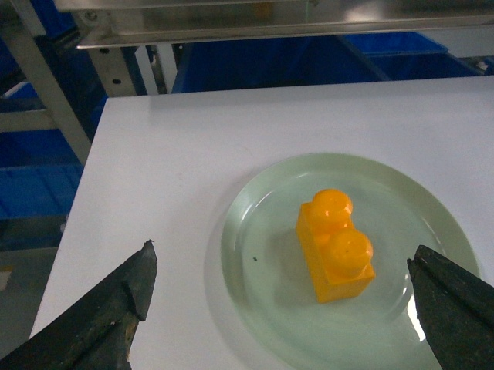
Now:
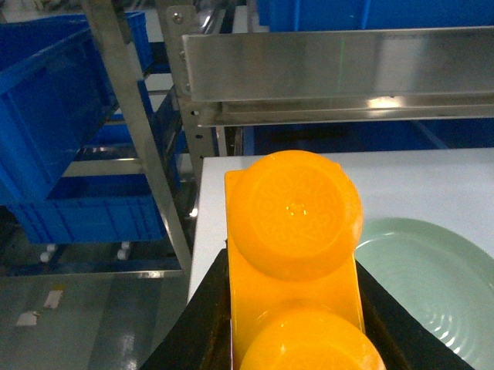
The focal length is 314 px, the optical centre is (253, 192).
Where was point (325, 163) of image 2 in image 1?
moved
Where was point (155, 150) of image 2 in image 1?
[64, 98]
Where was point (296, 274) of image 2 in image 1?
moved
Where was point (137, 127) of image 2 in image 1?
[33, 67]
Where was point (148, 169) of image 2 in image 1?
[61, 121]
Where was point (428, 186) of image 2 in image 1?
[365, 119]
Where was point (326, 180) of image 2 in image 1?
moved
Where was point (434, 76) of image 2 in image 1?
out of view
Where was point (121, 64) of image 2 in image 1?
out of view
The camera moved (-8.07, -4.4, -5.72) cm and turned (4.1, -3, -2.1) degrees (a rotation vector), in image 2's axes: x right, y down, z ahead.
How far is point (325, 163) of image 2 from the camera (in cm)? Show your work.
Match in image 1: it moved, so can't triangulate
Estimated depth ≈ 7.0 cm
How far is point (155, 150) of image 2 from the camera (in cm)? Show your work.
Match in image 1: (64, 98)
Lens distortion: small
With the camera's turn undone = (64, 98) rotated by (-4.1, 3, 2.1) degrees = (92, 118)
Shift in x = 92 − 155 = -63 px
Pixels from centre = 92 − 253 = -161 px
Depth = (focal length × move right − pixels from centre × move ahead) / shift = (314 × (-8.07) − (-161) × (-5.72)) / (-63) = (-2533.98 − 920.92) / (-63) = -3454.9 / (-63) = 54.8 cm
